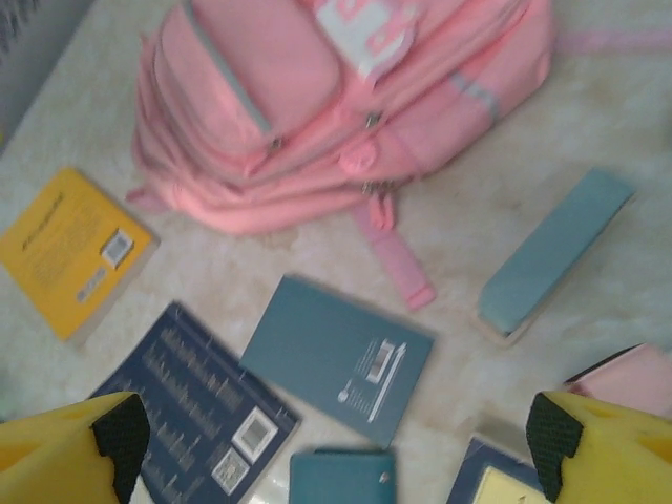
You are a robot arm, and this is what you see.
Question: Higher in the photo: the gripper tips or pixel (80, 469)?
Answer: The gripper tips

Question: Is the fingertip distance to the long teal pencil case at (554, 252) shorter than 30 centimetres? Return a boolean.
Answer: True

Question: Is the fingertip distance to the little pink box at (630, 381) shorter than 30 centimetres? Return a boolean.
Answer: True

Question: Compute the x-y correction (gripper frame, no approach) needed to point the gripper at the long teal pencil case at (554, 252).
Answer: 14.9 centimetres right / 4.6 centimetres down

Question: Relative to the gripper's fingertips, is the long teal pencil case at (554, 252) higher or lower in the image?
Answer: Higher

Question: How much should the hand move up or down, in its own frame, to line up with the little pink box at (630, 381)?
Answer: 10.0 centimetres down

